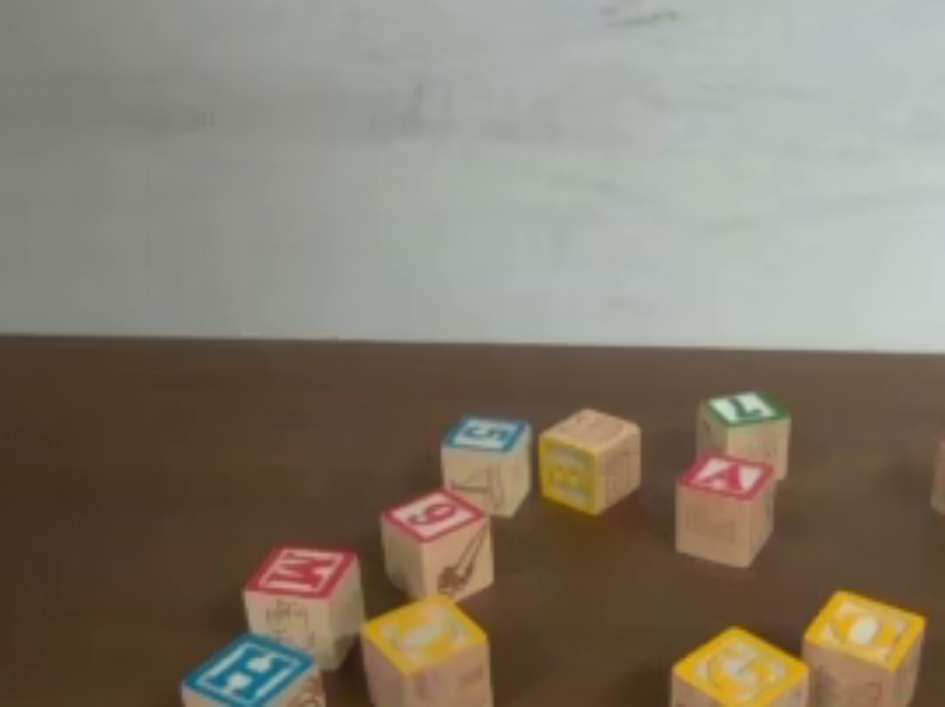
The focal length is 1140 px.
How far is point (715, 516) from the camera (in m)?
0.44
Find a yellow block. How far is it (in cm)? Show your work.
Pixel: (740, 666)
Edges: (697, 650), (781, 692)
Size in pixels = √((781 − 697)² + (692 − 650)²) = 94 px
Actual size ≈ 2.8 cm
Distance = focal length × actual size ÷ size in pixels = 1140 × 2.8 ÷ 94 = 34.0 cm
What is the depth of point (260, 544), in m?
0.46
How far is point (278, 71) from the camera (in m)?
0.58
